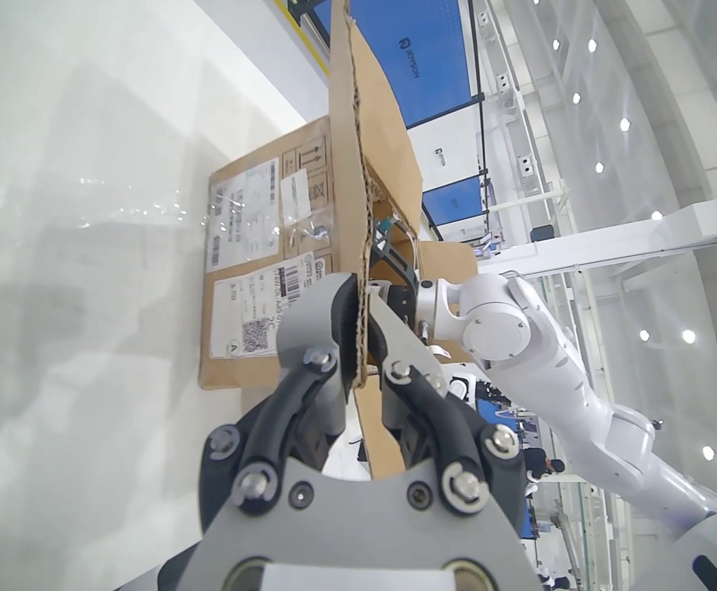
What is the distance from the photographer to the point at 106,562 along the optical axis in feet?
0.577

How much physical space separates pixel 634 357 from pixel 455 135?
503.0 centimetres

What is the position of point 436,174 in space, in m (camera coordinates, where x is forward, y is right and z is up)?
(3.726, 1.030, 1.607)

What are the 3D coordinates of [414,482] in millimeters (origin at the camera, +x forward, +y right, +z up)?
(61, 12, -41)

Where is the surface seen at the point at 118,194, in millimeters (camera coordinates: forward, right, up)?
(230, -201, 84)

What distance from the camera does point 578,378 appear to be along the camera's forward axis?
31.3 centimetres

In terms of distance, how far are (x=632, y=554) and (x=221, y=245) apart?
7.747m

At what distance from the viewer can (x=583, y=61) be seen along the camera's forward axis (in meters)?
4.501

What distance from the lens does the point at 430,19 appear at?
1.914m

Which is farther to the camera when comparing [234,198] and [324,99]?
[324,99]

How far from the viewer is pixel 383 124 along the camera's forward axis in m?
0.353

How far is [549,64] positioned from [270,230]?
723.3cm

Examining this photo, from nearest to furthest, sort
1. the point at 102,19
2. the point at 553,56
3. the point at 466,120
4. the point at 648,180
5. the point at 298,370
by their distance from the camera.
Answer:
the point at 298,370 → the point at 102,19 → the point at 466,120 → the point at 648,180 → the point at 553,56

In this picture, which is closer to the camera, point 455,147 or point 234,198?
point 234,198

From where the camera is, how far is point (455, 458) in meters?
0.064

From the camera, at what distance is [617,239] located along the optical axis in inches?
161.59

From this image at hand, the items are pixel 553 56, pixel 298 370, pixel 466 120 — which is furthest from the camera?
pixel 553 56

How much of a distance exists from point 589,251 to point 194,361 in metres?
5.608

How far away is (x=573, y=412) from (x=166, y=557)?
434 millimetres

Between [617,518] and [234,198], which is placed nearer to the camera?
[234,198]

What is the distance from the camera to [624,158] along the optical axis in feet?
14.204

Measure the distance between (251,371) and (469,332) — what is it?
235 millimetres

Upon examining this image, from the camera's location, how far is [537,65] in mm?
4899
